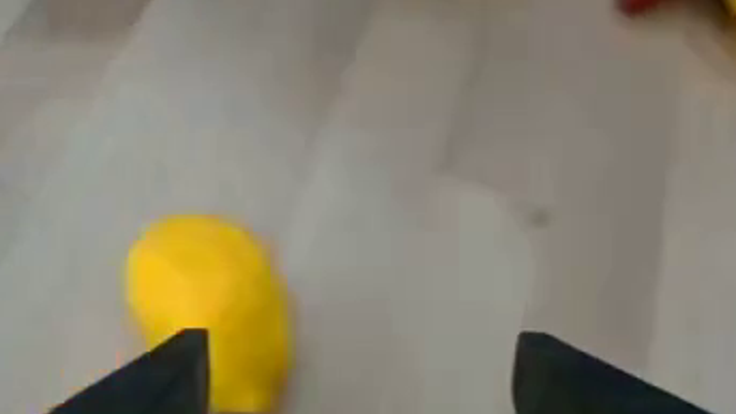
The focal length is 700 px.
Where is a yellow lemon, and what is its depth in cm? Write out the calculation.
Position in the image: (204, 284)
Opposite edges: (167, 219), (264, 413)
Size in pixels = √((264 - 167)² + (413 - 219)²) = 217 px
True size ≈ 7.0 cm
Depth = focal length × true size / size in pixels = 700 × 7.0 / 217 = 22.6 cm
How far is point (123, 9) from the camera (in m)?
0.301
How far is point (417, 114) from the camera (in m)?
0.291
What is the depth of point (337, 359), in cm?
24.5
